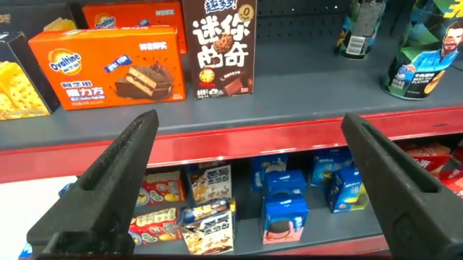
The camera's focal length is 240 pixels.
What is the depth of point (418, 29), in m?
0.320
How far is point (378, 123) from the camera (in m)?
0.348
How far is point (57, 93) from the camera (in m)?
0.319
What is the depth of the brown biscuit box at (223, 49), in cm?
32.4
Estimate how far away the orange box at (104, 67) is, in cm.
29.8
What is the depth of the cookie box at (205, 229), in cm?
50.4
